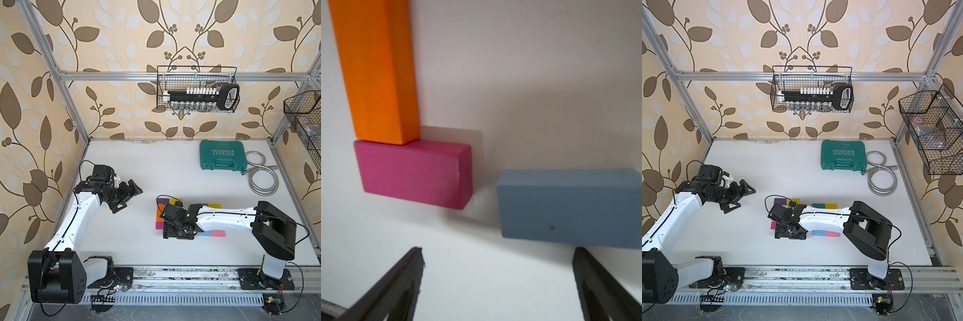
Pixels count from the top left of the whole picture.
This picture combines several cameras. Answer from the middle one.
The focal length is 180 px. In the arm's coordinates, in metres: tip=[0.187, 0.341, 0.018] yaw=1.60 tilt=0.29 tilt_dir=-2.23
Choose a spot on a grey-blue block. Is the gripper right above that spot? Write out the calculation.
Grey-blue block: pixel (572, 208)
Spot straight below the gripper: (501, 243)
Offset right in the picture ≈ 0.034 m
Offset up in the picture ≈ 0.036 m
Picture right, in the arm's axes = (cos(yaw), sin(yaw)) = (cos(1.60), sin(1.60)) = (-0.029, 1.000)
Picture up, in the arm's axes = (-sin(yaw), cos(yaw)) = (-1.000, -0.029)
Move = offset right * picture right + offset up * picture up = 0.034 * (-0.029, 1.000) + 0.036 * (-1.000, -0.029) = (-0.037, 0.033) m
Goal = tip + move = (0.187, 0.341) + (-0.037, 0.033) = (0.150, 0.374) m
Distance to move = sqrt((-0.037)^2 + 0.033^2) = 0.050 m
Lined up (within 0.02 m)? 0.050 >= 0.02, so no
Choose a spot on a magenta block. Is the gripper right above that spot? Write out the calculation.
Magenta block: pixel (411, 174)
Spot straight below the gripper: (501, 243)
Offset right in the picture ≈ -0.044 m
Offset up in the picture ≈ 0.042 m
Picture right, in the arm's axes = (cos(yaw), sin(yaw)) = (cos(1.60), sin(1.60)) = (-0.029, 1.000)
Picture up, in the arm's axes = (-sin(yaw), cos(yaw)) = (-1.000, -0.029)
Move = offset right * picture right + offset up * picture up = -0.044 * (-0.029, 1.000) + 0.042 * (-1.000, -0.029) = (-0.041, -0.045) m
Goal = tip + move = (0.187, 0.341) + (-0.041, -0.045) = (0.146, 0.296) m
Distance to move = sqrt((-0.041)^2 + (-0.045)^2) = 0.061 m
Lined up (within 0.02 m)? 0.061 >= 0.02, so no
